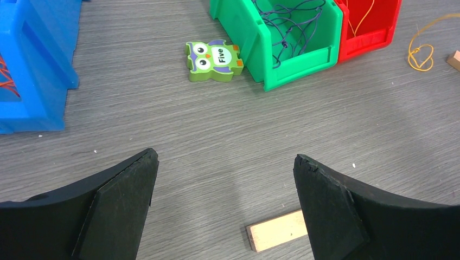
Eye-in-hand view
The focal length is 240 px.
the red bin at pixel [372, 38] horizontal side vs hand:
Right
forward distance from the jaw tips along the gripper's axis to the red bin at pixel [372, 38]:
24.0 centimetres
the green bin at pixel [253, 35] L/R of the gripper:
Right
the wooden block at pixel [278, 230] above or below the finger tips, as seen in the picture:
Below
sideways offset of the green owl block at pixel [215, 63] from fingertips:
1.5 centimetres to the left
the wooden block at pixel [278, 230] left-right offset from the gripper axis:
5.2 centimetres to the right
